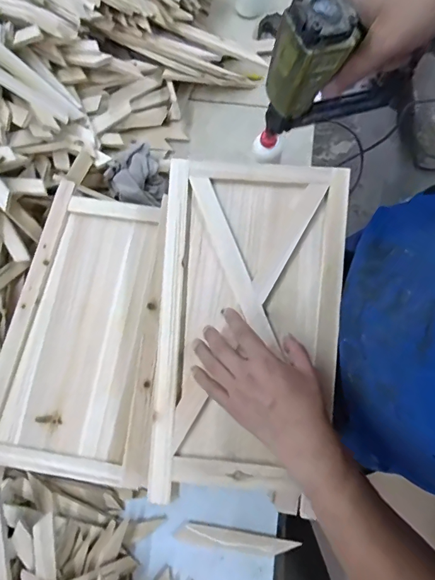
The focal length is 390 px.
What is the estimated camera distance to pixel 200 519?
2.093ft

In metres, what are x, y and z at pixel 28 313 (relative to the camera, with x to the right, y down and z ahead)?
(-0.299, 0.037, 0.623)

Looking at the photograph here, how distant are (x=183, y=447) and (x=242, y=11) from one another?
0.886 metres

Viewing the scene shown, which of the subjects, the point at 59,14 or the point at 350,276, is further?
the point at 59,14

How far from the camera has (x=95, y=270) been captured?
0.686 m

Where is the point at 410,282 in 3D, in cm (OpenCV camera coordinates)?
(17.4, -0.7, 35.5)

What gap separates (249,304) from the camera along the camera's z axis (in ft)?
1.690

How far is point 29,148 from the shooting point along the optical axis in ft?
2.268

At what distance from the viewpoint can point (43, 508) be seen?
0.610m

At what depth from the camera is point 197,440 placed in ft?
1.615

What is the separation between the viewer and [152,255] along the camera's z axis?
642 millimetres

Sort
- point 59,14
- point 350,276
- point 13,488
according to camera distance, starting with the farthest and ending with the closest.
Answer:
1. point 59,14
2. point 13,488
3. point 350,276

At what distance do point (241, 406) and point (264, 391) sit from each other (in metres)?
0.030

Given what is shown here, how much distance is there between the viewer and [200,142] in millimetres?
806

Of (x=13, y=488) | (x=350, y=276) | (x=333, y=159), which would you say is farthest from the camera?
(x=333, y=159)

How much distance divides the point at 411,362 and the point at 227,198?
1.094 feet

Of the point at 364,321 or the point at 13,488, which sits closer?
the point at 364,321

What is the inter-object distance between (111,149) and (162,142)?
4.16 inches

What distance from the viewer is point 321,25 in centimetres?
29.3

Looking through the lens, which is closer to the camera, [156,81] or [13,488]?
[13,488]

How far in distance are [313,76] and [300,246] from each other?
0.810 ft

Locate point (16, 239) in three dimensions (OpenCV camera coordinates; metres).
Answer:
(-0.358, -0.089, 0.699)

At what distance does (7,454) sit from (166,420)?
263 mm
